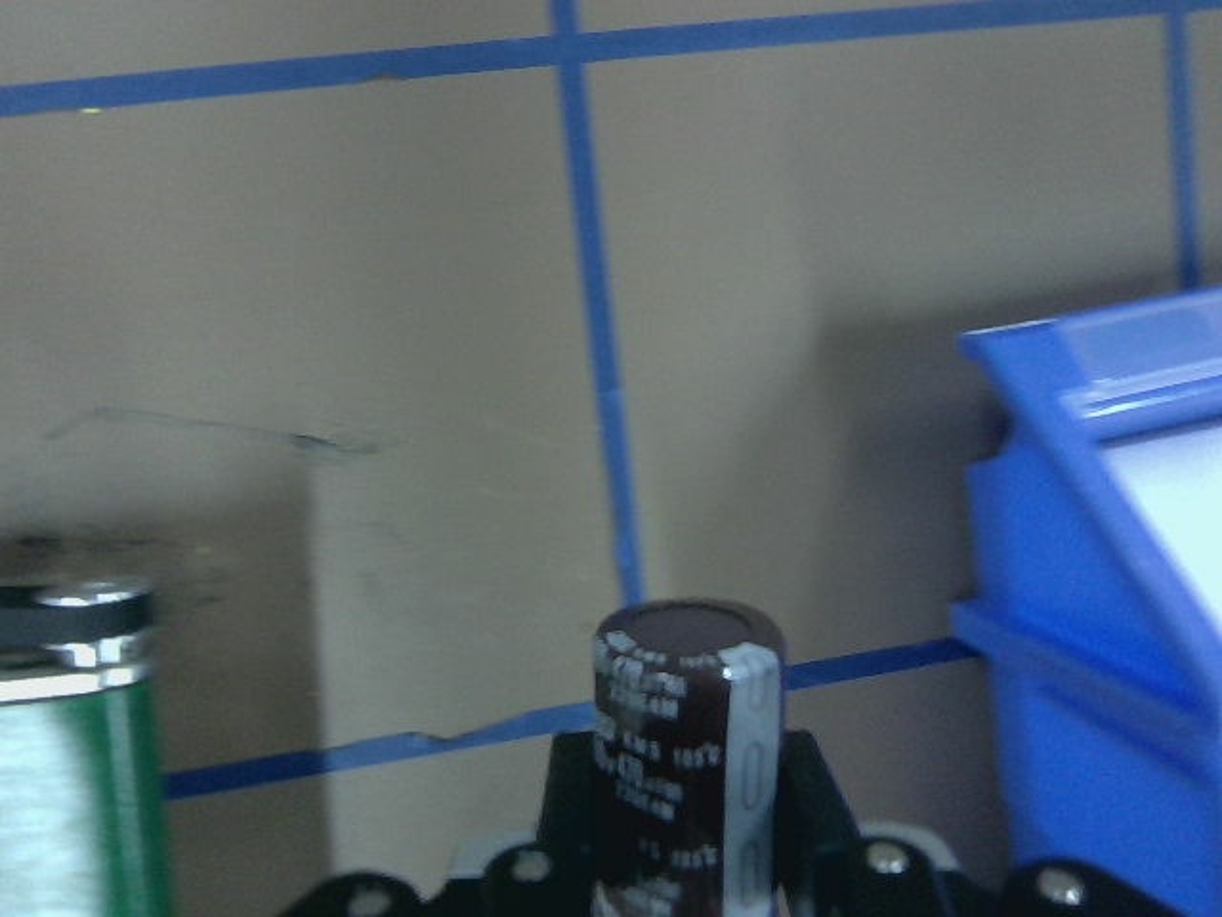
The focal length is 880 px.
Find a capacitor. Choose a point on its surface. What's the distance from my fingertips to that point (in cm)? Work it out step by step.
Where the fingertips would meet: pixel (682, 784), depth ≈ 16.0 cm
Capacitor: pixel (690, 669), depth ≈ 11.9 cm
Ahead = object depth − fingertip depth = 11.9 − 16.0 = -4.1 cm
Right of the fingertips ≈ -0.2 cm
Down from the fingertips ≈ -3.1 cm
Distance = √(ahead² + right² + down²) = √((-4.1)² + (-0.2)² + (-3.1)²) = 5.1 cm
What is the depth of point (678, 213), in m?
0.31
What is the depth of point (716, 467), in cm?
32.3
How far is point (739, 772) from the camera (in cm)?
12.1
